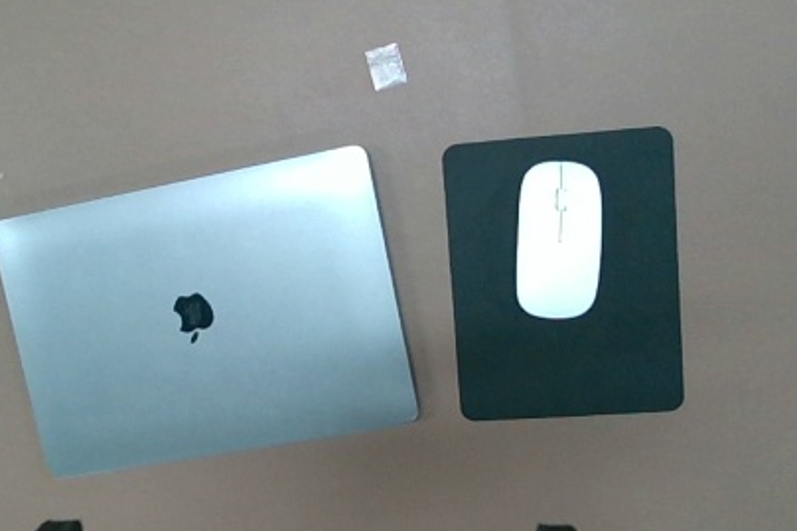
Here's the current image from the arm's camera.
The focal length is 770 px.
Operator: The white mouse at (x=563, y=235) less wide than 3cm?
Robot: No
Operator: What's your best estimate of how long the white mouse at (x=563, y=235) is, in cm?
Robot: 11.4cm
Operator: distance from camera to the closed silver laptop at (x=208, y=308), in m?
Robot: 0.578m
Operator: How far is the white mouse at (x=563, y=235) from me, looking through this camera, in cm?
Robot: 55.4cm
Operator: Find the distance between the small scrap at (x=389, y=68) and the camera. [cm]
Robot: 55.8cm
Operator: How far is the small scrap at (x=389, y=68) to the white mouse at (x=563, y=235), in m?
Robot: 0.175m
